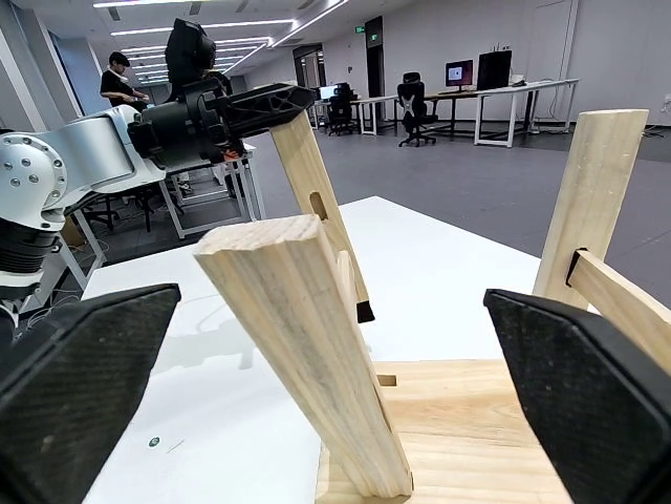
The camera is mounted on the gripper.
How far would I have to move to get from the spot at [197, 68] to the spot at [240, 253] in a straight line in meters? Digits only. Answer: 0.245
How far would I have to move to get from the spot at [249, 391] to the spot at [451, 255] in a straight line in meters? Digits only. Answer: 0.381
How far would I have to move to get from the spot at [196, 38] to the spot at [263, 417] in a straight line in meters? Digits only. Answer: 0.326
